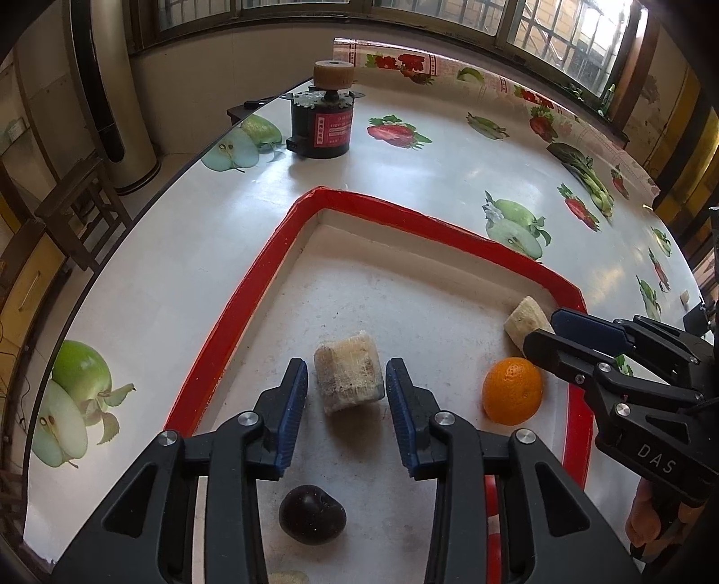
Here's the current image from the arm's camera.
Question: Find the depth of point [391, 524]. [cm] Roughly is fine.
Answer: 10cm

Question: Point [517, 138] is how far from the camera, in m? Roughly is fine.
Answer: 0.35m

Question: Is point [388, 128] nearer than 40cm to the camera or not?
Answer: Yes

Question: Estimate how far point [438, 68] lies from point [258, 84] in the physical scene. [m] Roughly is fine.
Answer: 1.19m

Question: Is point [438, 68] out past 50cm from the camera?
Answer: No

